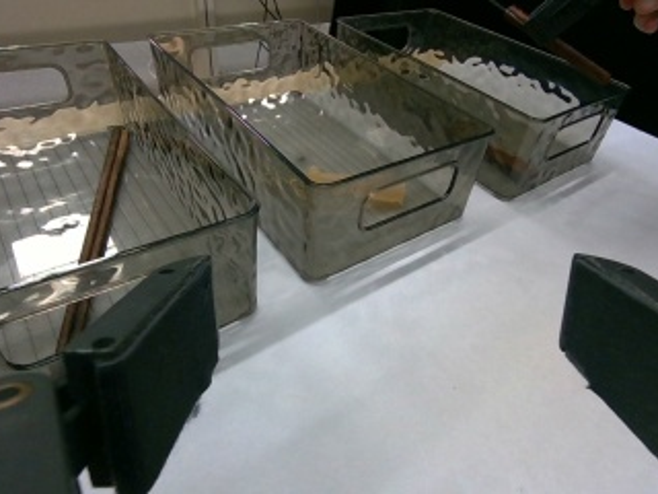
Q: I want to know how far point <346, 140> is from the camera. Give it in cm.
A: 42.7 cm
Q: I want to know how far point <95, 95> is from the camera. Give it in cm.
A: 38.7 cm
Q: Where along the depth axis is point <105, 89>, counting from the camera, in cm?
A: 38.7 cm
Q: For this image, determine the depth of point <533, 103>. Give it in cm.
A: 47.3 cm
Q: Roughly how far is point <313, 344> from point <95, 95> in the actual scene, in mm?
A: 294 mm
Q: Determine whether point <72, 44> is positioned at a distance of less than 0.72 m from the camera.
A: Yep
